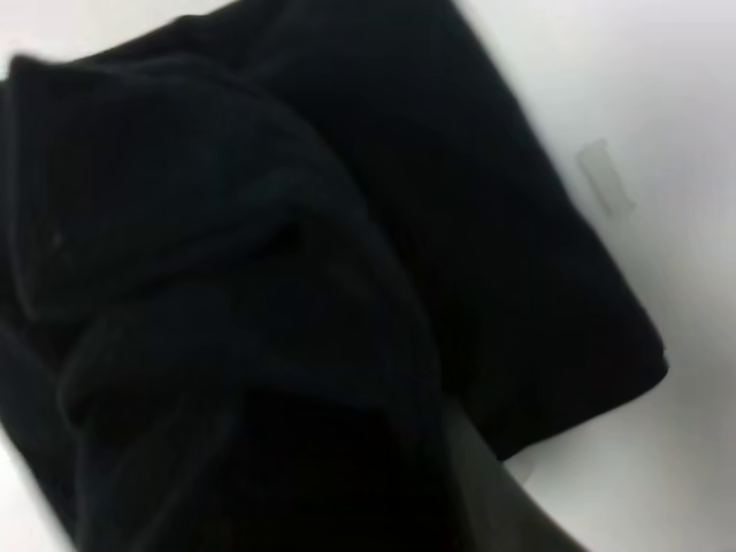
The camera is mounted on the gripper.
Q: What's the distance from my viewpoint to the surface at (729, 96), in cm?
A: Depth: 28.3 cm.
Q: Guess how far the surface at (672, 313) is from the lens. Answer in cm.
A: Close to 28.3 cm.
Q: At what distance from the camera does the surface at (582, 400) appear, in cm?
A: The depth is 27.4 cm.
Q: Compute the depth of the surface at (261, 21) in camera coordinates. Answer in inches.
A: Somewhere near 10.1 in.
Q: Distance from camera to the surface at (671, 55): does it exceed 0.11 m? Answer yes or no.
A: Yes.
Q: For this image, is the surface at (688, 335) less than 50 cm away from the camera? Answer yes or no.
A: Yes.
